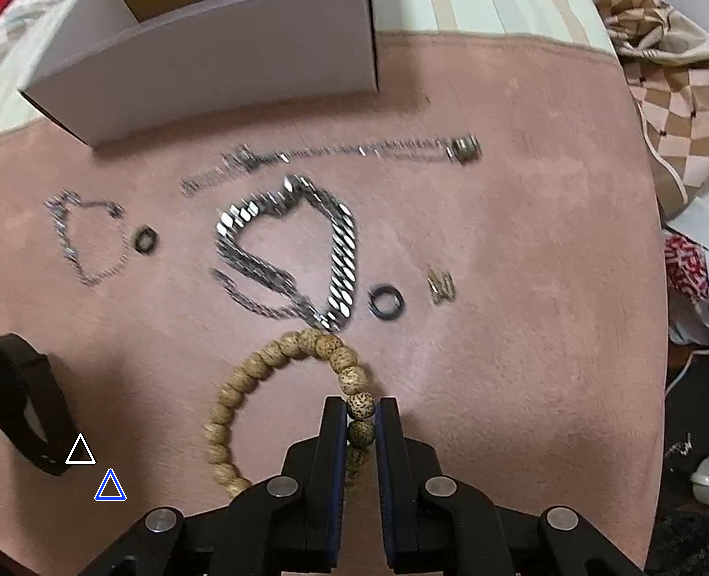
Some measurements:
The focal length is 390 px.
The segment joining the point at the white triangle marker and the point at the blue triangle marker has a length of 2.4 centimeters.
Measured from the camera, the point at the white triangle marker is 14.7 centimeters away.
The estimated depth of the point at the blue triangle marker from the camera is 14.5 centimeters.
